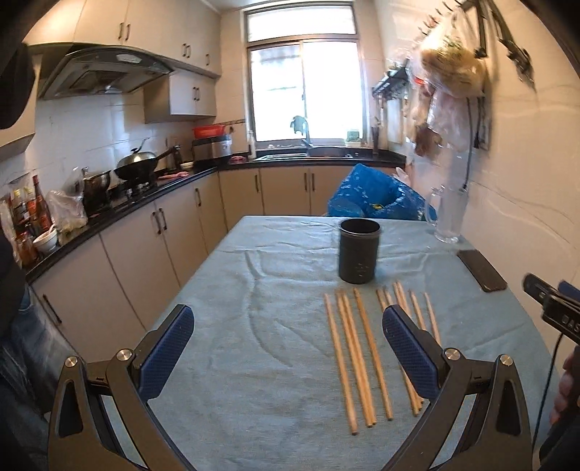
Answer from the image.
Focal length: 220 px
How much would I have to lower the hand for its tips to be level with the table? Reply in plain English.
The tips are 164 millimeters up.
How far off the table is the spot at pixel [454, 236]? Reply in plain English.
Its height is 16 millimeters.
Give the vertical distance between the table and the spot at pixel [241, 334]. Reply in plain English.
It's 0 millimeters up.
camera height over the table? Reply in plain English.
The camera is at 255 millimeters.
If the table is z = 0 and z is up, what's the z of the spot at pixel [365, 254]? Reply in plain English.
Its height is 61 millimeters.
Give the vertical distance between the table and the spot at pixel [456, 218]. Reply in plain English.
Its height is 71 millimeters.
